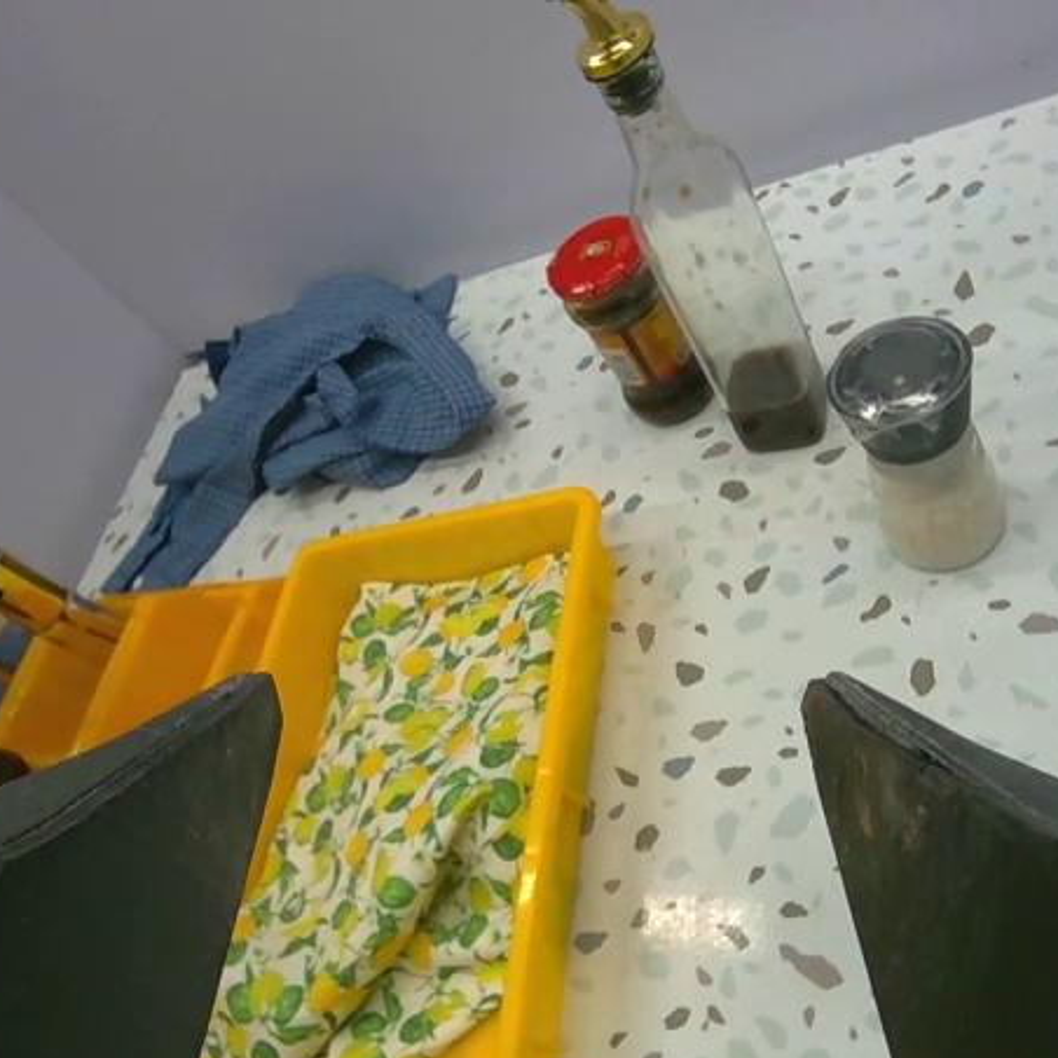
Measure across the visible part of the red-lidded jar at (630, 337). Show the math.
Physical size: about 14.3 cm
Opposite edges: (578, 229), (672, 423)
Size in the image = sqrt((672 - 578)^2 + (423 - 229)^2) = 216 px
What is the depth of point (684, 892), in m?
0.469
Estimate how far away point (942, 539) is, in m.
0.467
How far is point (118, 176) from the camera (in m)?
0.895
